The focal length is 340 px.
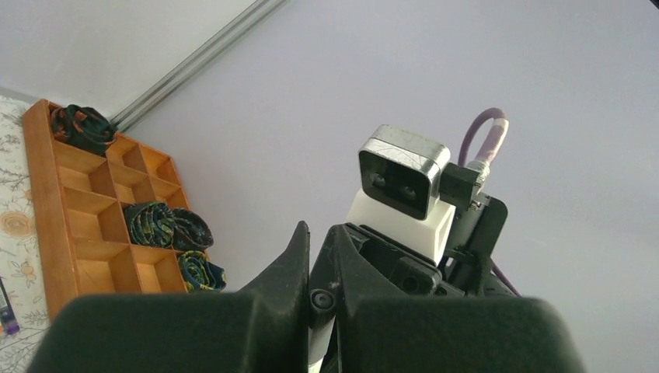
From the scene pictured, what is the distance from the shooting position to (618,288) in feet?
1.861

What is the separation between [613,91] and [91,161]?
35.36 inches

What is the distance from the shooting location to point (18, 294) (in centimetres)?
37.2

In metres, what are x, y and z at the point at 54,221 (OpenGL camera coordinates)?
(-0.355, -0.041, -0.424)

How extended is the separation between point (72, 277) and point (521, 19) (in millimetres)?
820

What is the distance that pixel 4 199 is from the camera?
0.421 meters

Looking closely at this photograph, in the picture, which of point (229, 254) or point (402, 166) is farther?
point (229, 254)

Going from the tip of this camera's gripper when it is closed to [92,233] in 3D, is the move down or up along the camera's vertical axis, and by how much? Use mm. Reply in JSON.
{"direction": "down", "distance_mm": 46}

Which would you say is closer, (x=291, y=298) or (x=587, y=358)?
(x=291, y=298)

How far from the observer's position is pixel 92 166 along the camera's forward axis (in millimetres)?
549

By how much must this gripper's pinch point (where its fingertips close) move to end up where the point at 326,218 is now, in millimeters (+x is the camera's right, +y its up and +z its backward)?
(-7, -39, -525)

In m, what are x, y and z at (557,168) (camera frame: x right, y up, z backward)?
(0.406, 0.039, -0.594)

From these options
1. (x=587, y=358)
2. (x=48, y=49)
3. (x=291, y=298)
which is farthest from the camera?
(x=587, y=358)

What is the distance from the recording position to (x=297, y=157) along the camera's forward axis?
2.274 ft

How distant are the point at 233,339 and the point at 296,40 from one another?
2.481 feet

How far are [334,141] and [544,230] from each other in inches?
16.58

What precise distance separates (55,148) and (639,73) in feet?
3.149

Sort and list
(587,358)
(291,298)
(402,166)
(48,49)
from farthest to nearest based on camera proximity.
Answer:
(587,358) > (48,49) > (402,166) > (291,298)

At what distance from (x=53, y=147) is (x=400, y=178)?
0.529 meters

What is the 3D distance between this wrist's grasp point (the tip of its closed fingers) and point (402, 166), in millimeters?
51

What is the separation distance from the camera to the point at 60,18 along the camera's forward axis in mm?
499

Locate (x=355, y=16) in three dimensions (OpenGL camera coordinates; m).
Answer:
(0.050, 0.359, -0.687)

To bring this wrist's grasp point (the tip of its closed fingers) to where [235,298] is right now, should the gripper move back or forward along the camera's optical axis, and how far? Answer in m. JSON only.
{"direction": "back", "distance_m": 0.116}

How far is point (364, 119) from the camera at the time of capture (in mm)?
671

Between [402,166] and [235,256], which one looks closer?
[402,166]

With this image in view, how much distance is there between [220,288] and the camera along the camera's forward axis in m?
0.592

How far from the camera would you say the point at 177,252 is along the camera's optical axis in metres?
0.568
